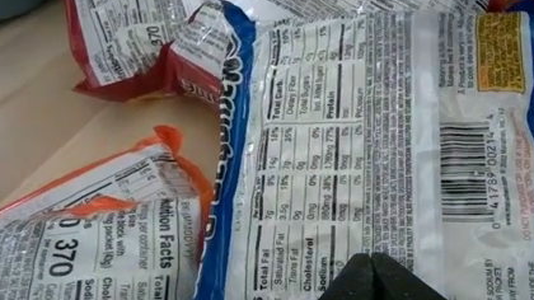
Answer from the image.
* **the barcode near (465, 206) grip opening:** 1.4 cm
